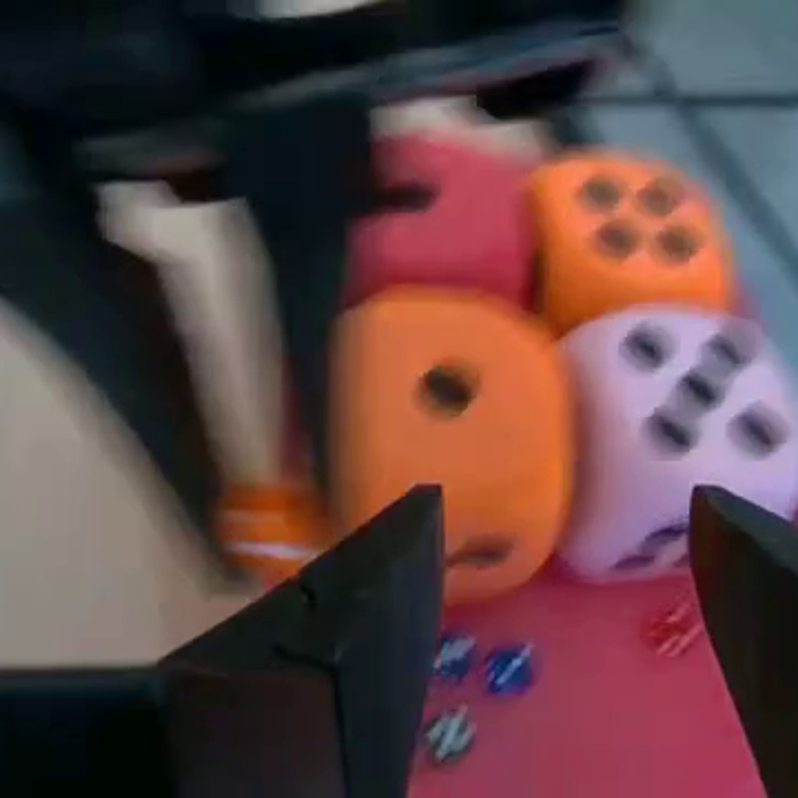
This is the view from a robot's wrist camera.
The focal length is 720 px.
Operator: If one person said the pale pink die at (690, 433) is left of the large orange die at (448, 433) and another said the large orange die at (448, 433) is left of the pale pink die at (690, 433), which claim would be right, the first claim or the second claim?
Robot: the second claim
Operator: If this photo were flipped vertically, would the pale pink die at (690, 433) appear on the left or right side of the gripper?
Robot: right
